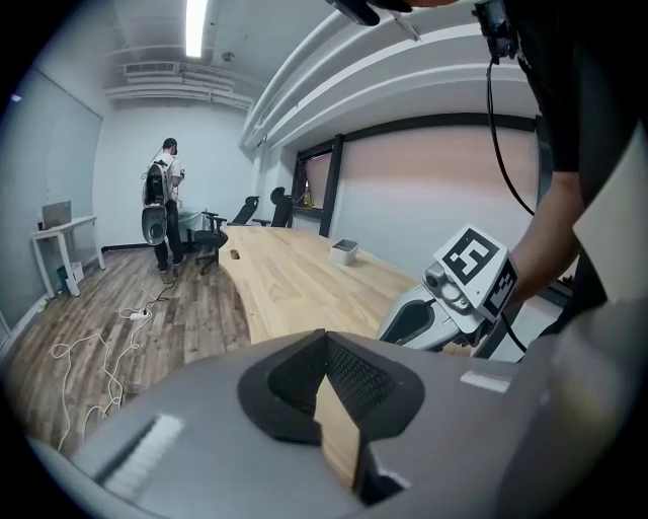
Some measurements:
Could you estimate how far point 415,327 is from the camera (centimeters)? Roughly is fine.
about 19 centimeters
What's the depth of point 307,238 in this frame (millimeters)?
about 1076 millimeters
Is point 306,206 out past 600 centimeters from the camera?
no
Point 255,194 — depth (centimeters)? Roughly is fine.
about 266 centimeters
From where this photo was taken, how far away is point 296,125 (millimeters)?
about 1653 millimeters
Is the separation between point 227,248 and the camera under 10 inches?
no
